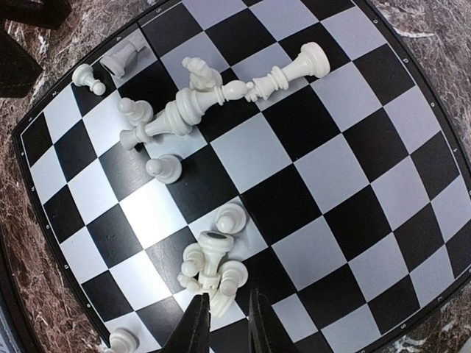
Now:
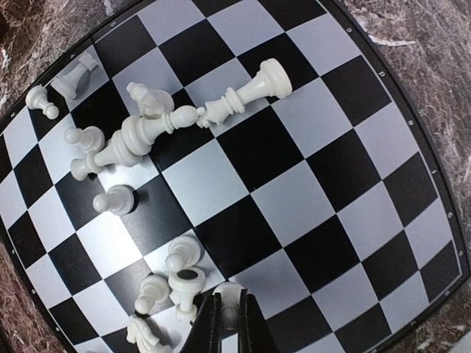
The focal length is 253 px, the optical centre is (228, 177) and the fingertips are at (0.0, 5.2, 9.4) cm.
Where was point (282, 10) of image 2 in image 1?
[316, 2]
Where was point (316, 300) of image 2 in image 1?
[351, 268]
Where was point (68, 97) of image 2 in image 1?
[117, 73]
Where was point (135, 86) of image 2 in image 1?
[191, 60]
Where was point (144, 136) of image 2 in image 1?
[198, 106]
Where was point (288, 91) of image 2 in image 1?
[326, 71]
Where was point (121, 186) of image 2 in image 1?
[170, 155]
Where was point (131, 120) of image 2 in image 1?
[185, 91]
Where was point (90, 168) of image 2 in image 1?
[140, 138]
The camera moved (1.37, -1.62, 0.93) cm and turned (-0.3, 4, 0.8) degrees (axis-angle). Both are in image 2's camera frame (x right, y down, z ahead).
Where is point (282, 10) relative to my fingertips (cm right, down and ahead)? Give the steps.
Match in image 1: (316, 2)
Lens distortion: too large to triangulate
Estimated depth ≈ 11.9 cm
Right of the camera ≈ 3.1 cm
Down from the camera ≈ -9.4 cm
Offset = (right, down, depth) − fingertips = (3.1, -9.4, 11.9) − (0.0, 5.2, 9.4) = (3.1, -14.6, 2.5) cm
Would the fingertips close on that exact spot? no
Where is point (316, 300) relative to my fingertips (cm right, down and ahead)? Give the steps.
Match in image 1: (351, 268)
Lens distortion: too large to triangulate
Estimated depth ≈ 11.7 cm
Right of the camera ≈ 4.6 cm
Down from the camera ≈ 6.5 cm
Offset = (right, down, depth) − fingertips = (4.6, 6.5, 11.7) − (0.0, 5.2, 9.4) = (4.6, 1.3, 2.3) cm
Would the fingertips close on that exact spot? no
